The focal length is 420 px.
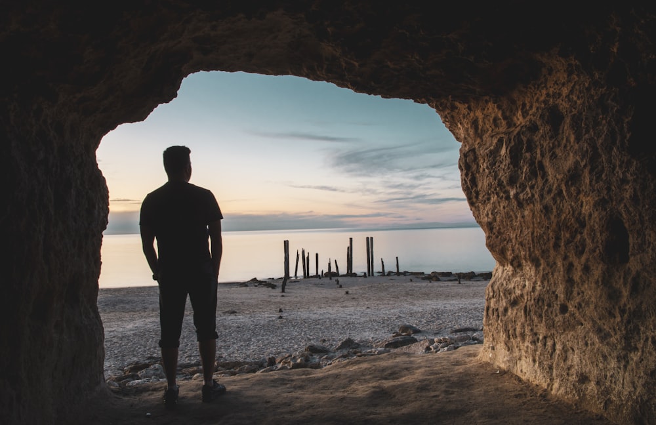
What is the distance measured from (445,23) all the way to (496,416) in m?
3.09

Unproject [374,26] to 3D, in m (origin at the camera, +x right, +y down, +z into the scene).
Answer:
(0.36, -1.45, 3.30)

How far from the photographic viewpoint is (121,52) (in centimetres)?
320

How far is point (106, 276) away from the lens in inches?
1497

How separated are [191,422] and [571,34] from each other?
414 centimetres

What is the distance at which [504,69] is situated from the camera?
3721 mm

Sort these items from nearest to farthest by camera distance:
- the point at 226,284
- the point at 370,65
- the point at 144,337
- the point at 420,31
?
the point at 420,31
the point at 370,65
the point at 144,337
the point at 226,284

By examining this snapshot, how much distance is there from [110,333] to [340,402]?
8699 mm

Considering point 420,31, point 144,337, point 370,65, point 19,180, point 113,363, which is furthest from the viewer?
point 144,337

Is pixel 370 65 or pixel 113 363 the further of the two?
pixel 113 363

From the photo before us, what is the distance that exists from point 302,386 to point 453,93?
342 centimetres

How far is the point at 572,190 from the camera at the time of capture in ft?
11.5

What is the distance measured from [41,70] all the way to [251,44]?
1.63 m

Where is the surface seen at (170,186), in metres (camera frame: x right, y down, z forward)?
(-1.36, -0.22, 3.65)

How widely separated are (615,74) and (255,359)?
6.65 meters

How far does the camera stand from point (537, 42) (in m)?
3.24

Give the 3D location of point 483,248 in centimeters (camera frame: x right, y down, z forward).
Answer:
(2662, 614, 7269)

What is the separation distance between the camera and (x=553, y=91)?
11.9 feet

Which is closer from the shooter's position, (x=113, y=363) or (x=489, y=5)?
(x=489, y=5)

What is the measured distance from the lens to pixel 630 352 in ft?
9.96

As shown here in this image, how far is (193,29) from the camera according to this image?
131 inches

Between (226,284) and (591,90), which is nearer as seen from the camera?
(591,90)

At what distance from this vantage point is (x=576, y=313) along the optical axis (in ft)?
11.6
